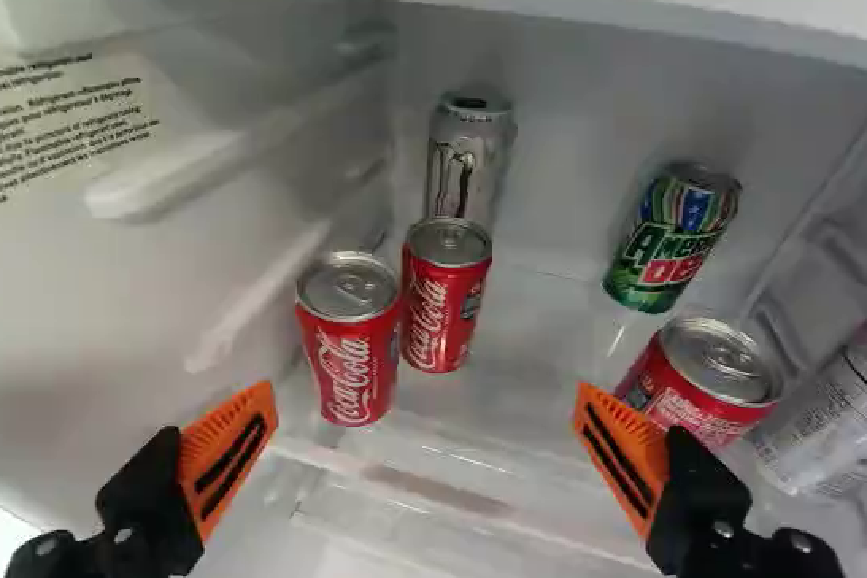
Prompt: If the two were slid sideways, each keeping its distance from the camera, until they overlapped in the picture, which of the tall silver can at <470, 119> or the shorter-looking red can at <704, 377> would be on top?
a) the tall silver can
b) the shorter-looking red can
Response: b)

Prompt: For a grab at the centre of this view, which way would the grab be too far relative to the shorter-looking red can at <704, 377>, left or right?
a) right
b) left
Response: b)

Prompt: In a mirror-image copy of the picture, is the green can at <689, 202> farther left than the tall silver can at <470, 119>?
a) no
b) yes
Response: b)

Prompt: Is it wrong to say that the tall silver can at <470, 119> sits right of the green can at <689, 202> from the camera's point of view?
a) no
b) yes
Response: b)

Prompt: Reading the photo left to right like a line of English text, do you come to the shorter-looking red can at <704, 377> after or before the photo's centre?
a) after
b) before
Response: a)

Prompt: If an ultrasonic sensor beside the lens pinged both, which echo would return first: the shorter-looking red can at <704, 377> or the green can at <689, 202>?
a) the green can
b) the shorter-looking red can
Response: b)

